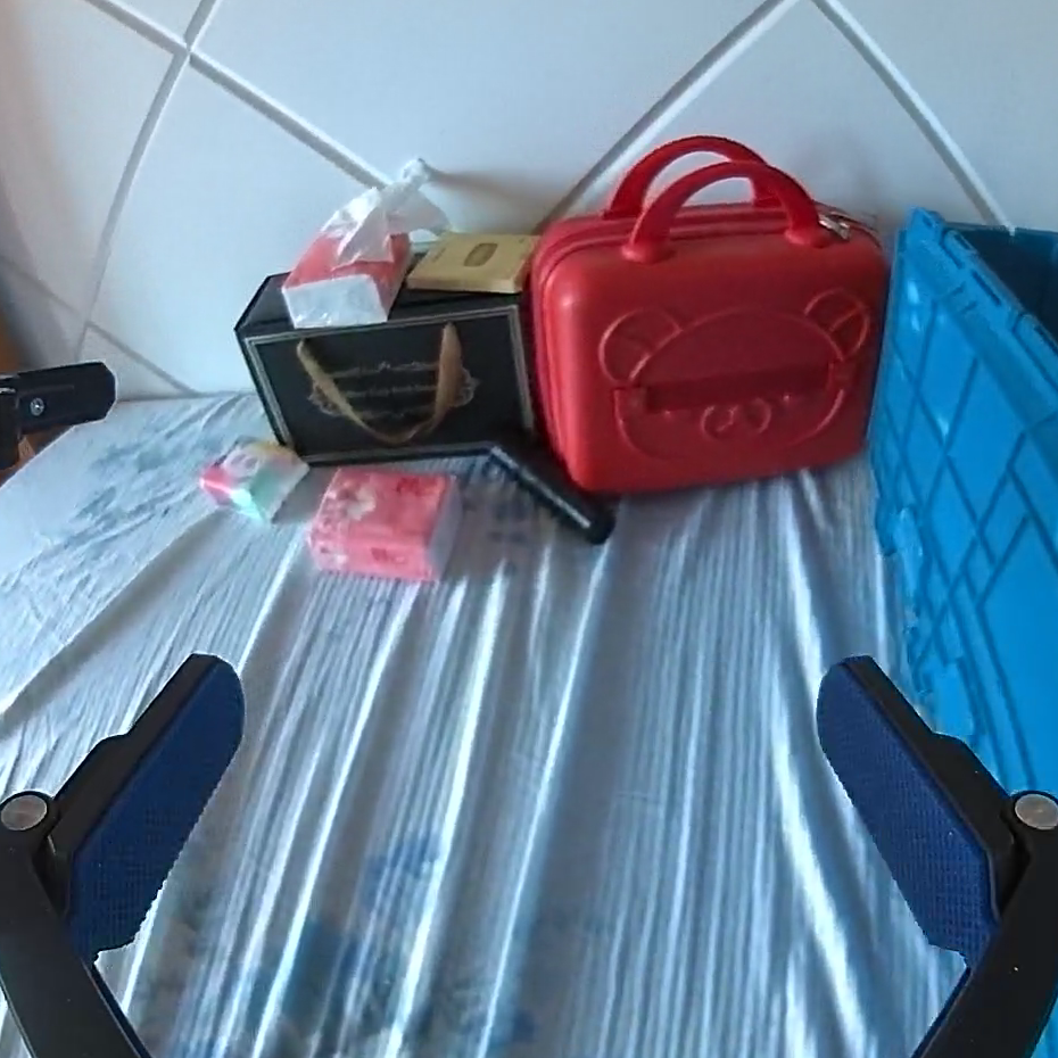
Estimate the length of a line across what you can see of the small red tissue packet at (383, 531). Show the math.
Physical span ~ 9.7 cm
Opposite edges: (380, 577), (388, 470)
Span in pixels = sqrt((388 - 380)**2 + (577 - 470)**2) = 107 px
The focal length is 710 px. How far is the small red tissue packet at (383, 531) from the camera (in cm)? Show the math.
Distance from the camera = focal length * physical span / span in pixels = 710 * 9.7 / 107 = 64.4 cm
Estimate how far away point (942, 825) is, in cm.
6.8
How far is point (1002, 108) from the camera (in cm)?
50.7
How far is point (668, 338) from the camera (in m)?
0.519
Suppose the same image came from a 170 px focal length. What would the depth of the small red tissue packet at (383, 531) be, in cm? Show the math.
Distance from the camera = focal length * physical span / span in pixels = 170 * 9.7 / 107 = 15.4 cm
